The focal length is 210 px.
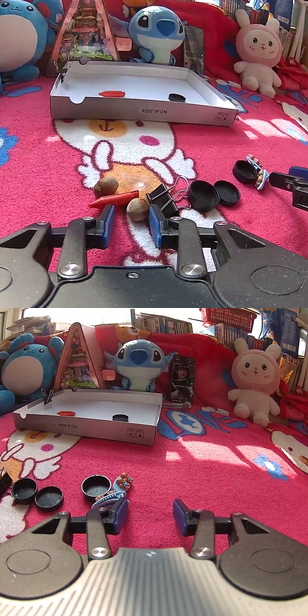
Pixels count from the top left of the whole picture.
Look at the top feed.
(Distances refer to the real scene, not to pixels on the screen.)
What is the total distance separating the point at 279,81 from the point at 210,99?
0.394 m

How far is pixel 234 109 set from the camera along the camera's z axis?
1.103 feet

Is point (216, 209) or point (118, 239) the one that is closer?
point (118, 239)

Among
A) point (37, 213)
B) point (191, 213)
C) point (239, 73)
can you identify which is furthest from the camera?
point (239, 73)

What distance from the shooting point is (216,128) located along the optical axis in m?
0.340

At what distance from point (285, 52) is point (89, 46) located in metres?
0.753

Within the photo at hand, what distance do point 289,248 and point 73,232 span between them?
0.212 metres

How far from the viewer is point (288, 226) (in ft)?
0.640

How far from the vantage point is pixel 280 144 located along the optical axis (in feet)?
1.141

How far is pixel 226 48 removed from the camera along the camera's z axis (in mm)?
631

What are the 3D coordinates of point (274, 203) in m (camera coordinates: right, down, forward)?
(0.152, 0.059, 0.222)

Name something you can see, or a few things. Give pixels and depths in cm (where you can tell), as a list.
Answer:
- black binder clip (162,201): 18.3 cm
- triangular toy house (86,28): 39.6 cm
- black cap (176,96)
- white box (143,114): 29.9 cm
- red crayon (112,94)
- brown nut (137,209): 16.5 cm

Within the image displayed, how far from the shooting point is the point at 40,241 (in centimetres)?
7.2

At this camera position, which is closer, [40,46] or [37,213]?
[37,213]

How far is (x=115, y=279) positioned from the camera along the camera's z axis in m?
0.055

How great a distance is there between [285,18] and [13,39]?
0.942m

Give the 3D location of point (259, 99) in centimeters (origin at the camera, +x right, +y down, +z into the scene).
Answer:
(31.2, -15.7, 53.8)

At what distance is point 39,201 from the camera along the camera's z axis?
16.2 centimetres
